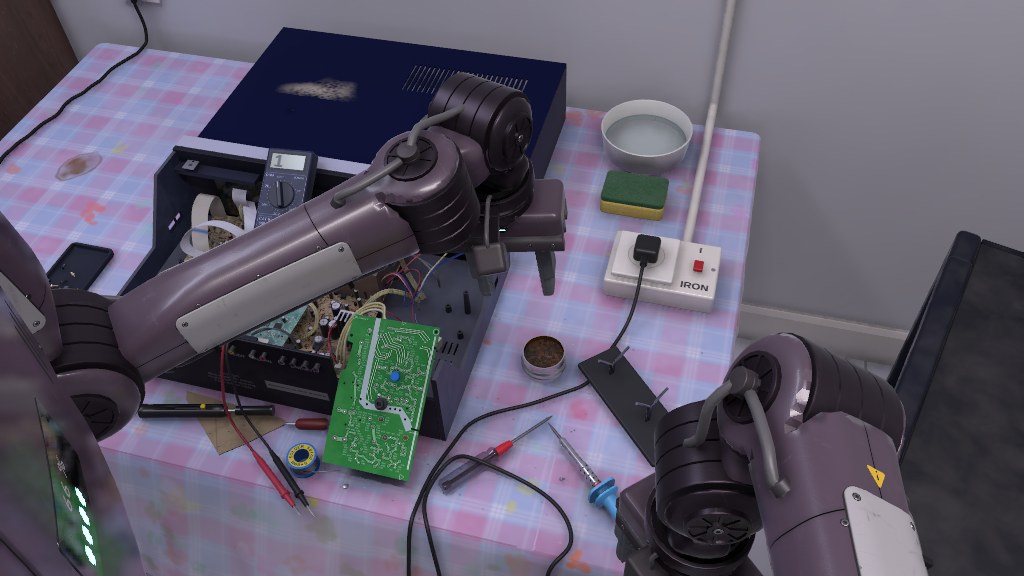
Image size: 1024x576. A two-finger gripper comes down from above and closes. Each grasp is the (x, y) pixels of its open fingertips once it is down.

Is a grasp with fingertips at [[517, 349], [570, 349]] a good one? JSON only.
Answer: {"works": true}

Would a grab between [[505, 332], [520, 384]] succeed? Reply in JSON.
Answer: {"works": false, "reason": "slips"}

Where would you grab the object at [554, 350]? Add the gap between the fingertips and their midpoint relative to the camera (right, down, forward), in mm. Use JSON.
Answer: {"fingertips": [[514, 363], [572, 363]], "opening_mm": 75, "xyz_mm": [41, 98, 1152]}

